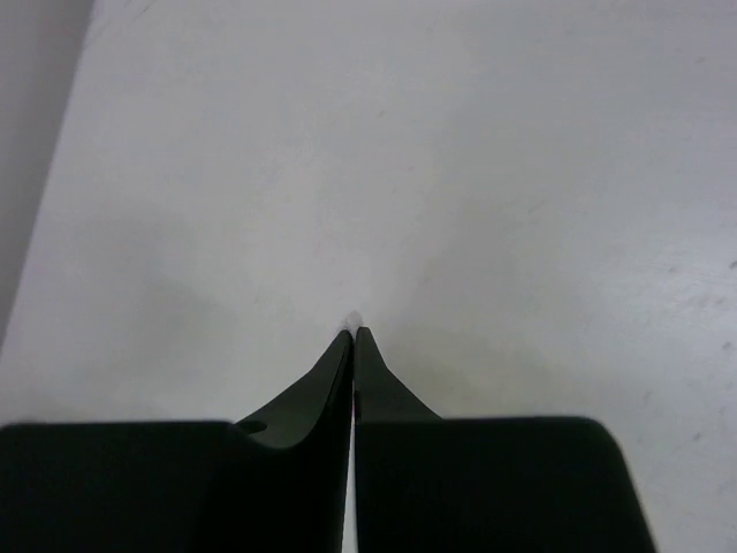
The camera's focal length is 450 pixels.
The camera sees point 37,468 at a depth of 3 centimetres.
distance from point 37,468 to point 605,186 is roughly 28 centimetres
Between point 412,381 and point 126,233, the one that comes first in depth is point 412,381.
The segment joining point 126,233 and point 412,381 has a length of 35 centimetres.
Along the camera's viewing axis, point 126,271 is 46 centimetres out.
